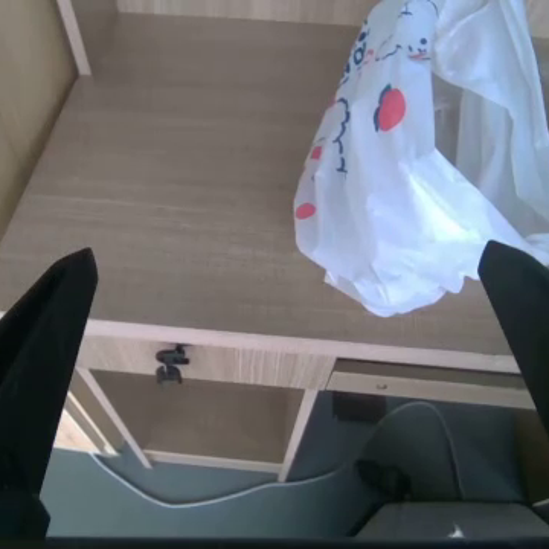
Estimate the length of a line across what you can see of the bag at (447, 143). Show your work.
Actual span ≈ 23.5 cm
Edges: (299, 179), (546, 120)
Span in the image = √((546 - 299)² + (179 - 120)²) = 254 px
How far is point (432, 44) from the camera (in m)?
0.346
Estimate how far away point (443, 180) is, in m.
0.299
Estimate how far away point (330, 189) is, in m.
0.391
